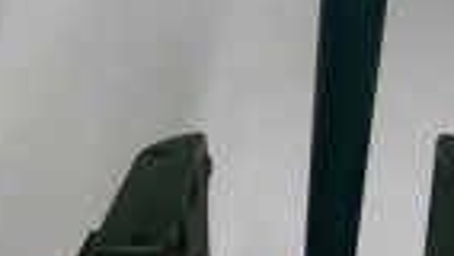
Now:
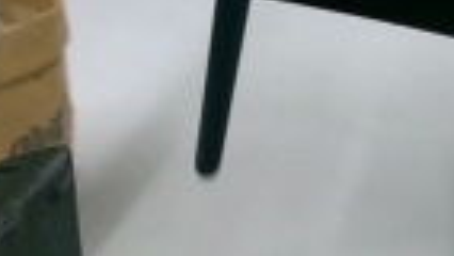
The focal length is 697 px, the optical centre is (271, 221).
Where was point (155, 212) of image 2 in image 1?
out of view
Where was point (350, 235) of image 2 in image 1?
[235, 48]
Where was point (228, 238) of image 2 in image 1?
[92, 73]
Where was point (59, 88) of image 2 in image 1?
out of view
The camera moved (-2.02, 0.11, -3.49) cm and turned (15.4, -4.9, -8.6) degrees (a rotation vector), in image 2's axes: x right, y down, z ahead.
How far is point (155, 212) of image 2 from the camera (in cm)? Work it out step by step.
Same point in image 1: out of view, so can't triangulate
Depth ≈ 29.5 cm
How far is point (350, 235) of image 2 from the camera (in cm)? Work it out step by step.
Same point in image 1: (235, 48)
Lens distortion: small
Corrected for the turn = (235, 48) rotated by (-15.4, 4.9, 8.6) degrees = (307, 239)
Parallax in x = 307 - 350 = -43 px
Pixels from centre = 307 - 271 = 36 px
Depth = (focal length × move right - pixels from centre × move ahead) / parallax = (697 × (-2.02) - 36 × (-3.49)) / (-43) = (-1407.94 - (-125.64)) / (-43) = -1282.3 / (-43) = 29.8 cm
